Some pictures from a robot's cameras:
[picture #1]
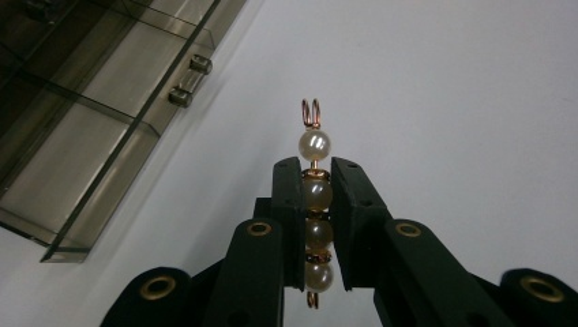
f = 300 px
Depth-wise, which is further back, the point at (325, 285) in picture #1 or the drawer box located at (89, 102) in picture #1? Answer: the drawer box located at (89, 102) in picture #1
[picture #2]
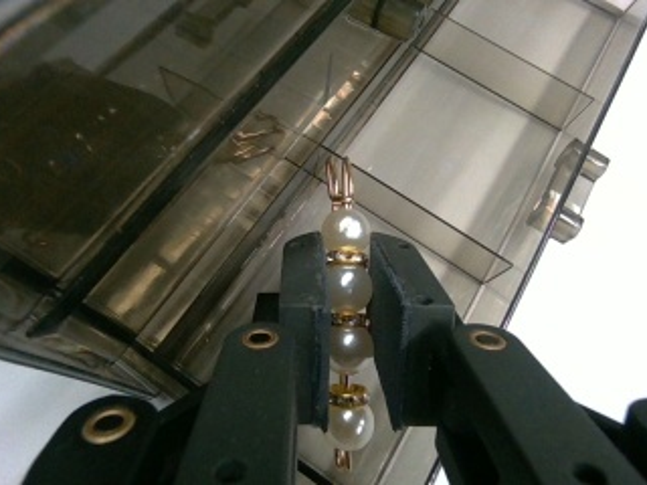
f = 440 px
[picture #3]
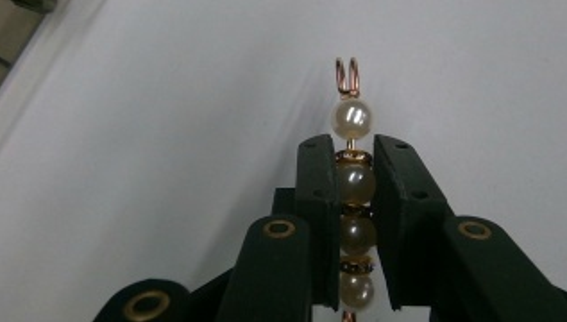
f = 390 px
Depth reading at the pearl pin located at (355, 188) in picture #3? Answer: 91 mm
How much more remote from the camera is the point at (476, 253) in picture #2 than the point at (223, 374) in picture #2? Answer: 83 mm
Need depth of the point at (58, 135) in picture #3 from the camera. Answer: 146 mm
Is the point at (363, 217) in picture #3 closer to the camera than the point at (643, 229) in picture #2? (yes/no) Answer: yes
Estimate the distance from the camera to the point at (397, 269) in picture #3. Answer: 76 mm
